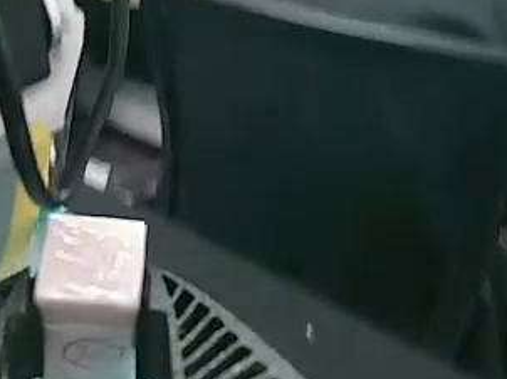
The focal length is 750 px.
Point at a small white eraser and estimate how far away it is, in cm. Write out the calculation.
Location: (88, 257)
Edge pixels: (45, 328), (135, 336)
Apparent size = √((135 - 45)² + (336 - 328)²) = 90 px
Real size ≈ 1.5 cm
Depth = focal length × real size / apparent size = 750 × 1.5 / 90 = 12.5 cm
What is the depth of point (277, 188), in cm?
78.2
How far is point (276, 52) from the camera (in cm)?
72.2
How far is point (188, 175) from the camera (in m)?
0.86
